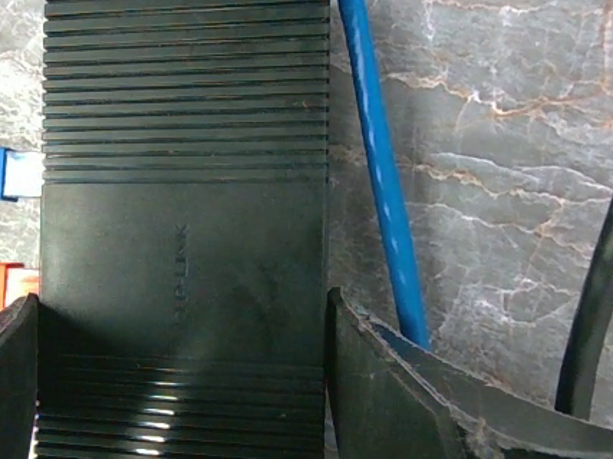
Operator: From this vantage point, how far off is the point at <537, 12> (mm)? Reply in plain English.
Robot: In this image, the depth of the point at <537, 12> is roughly 161mm.
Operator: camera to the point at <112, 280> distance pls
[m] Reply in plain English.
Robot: The point at <112, 280> is at a depth of 0.133m.
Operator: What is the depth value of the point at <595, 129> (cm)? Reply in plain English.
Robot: Looking through the camera, the point at <595, 129> is about 15.8cm away.
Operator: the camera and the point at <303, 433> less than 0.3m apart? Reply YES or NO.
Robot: YES.
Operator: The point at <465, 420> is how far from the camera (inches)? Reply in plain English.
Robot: Seen from the camera, the point at <465, 420> lies at a depth of 3.2in.
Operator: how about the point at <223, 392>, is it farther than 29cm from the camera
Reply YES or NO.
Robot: NO.
